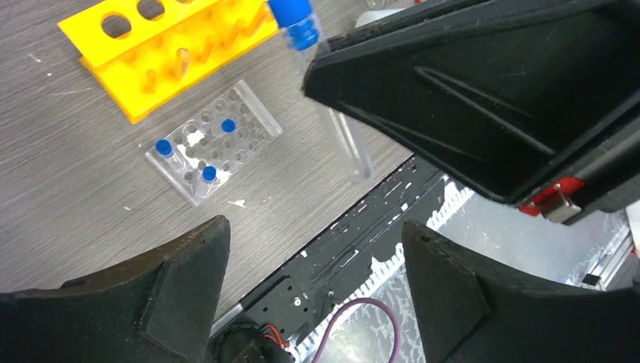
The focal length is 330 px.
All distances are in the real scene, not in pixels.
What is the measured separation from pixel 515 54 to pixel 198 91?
1.160 ft

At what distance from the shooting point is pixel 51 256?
1.063 feet

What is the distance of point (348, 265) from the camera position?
18.51 inches

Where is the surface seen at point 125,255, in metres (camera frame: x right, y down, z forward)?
(-0.211, 0.078, 0.352)

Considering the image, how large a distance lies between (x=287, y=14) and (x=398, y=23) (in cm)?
3.6

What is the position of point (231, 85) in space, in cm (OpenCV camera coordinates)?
(-10.6, -11.9, 39.2)

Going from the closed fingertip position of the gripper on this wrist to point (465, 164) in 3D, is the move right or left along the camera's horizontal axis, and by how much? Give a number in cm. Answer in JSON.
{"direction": "right", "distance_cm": 5.4}

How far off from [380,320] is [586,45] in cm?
48.2

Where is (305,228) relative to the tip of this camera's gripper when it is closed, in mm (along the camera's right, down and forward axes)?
(-17, 43, 293)

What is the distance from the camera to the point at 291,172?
430 millimetres

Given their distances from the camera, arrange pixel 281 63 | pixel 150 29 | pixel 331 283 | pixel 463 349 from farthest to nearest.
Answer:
pixel 331 283
pixel 281 63
pixel 150 29
pixel 463 349

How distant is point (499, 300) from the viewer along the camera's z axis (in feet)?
0.223

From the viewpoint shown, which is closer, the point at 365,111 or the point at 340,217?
the point at 365,111

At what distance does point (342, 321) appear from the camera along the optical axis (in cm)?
46.9

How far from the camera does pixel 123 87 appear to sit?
0.331 meters

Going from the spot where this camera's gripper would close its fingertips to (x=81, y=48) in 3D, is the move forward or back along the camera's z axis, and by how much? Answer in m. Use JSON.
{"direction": "forward", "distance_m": 0.104}

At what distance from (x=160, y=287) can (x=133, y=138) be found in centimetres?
31.8

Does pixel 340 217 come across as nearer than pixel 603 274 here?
Yes

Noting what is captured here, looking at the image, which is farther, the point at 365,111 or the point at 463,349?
the point at 365,111

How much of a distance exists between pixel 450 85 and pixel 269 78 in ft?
1.134

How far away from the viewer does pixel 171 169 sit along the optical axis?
1.143ft

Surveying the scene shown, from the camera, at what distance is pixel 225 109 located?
1.197 ft

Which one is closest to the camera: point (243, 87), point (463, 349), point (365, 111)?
point (463, 349)

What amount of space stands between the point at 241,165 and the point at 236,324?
0.197 m

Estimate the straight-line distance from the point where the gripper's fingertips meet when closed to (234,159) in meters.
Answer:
0.240

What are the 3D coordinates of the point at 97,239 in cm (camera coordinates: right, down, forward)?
(-23.3, 5.8, 34.0)

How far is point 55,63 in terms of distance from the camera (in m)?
0.318
